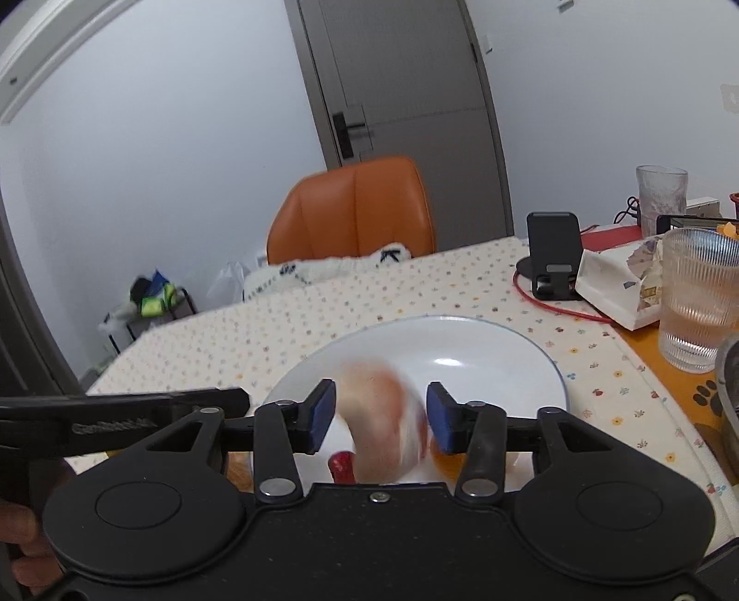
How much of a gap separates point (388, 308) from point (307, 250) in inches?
21.21

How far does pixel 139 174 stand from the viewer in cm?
150.7

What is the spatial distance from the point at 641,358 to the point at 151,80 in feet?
7.32

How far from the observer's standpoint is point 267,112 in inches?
57.36

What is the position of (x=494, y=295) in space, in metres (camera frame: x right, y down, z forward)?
(0.132, -0.011, 0.383)

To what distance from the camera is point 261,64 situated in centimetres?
134.1

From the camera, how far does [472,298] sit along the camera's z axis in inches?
15.36

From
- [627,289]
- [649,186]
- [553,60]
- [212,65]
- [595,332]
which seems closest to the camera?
[627,289]

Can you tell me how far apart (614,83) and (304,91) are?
1361mm

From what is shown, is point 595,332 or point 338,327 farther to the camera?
point 338,327

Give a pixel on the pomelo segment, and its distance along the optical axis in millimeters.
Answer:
(384, 430), 120 millimeters

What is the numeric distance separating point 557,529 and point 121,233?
231.3 centimetres

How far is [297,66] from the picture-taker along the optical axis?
4.478 feet

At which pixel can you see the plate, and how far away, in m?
[462, 337], 0.271 m

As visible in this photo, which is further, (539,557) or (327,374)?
(327,374)

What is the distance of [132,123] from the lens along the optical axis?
1.37m

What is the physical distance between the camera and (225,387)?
0.34 meters

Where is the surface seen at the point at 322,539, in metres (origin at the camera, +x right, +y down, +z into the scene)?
(-0.009, 0.036, 0.044)

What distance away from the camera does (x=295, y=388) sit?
10.23 inches
